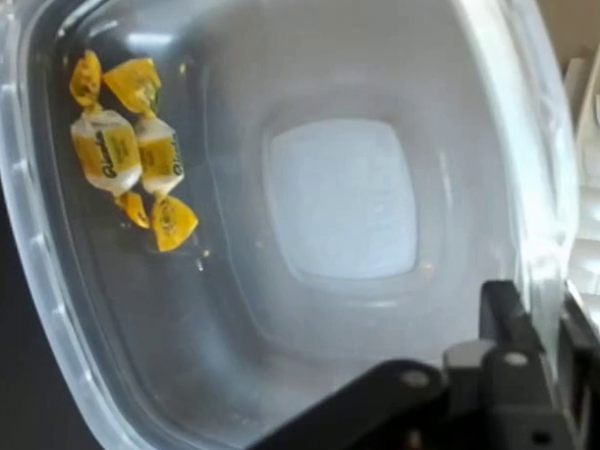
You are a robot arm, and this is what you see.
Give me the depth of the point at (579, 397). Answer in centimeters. 13.4 cm
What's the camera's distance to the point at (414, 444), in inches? 4.5 in
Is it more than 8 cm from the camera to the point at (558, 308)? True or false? true
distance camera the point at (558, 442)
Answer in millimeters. 91 mm
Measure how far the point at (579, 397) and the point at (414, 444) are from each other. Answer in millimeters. 40 mm
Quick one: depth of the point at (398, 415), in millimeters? 109 mm
